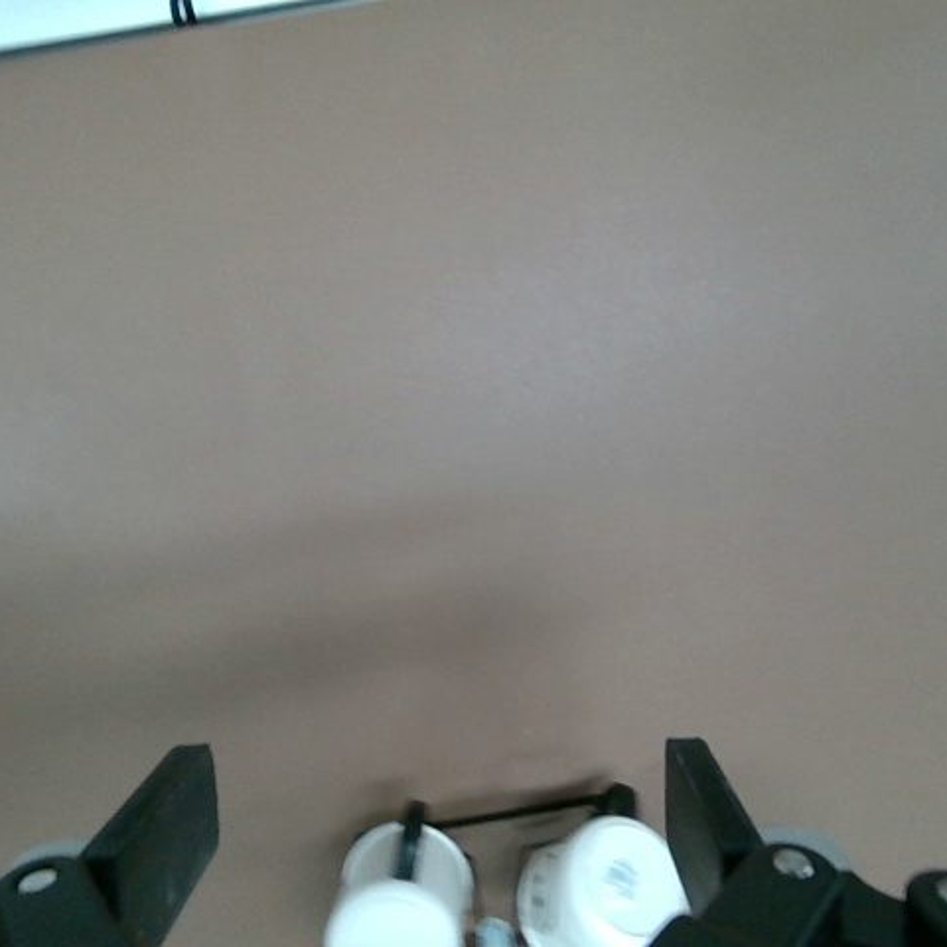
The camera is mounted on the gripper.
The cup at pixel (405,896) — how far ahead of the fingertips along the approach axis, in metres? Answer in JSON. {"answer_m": 0.302}
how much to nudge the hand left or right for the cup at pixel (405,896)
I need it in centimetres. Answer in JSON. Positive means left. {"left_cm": 4.3}
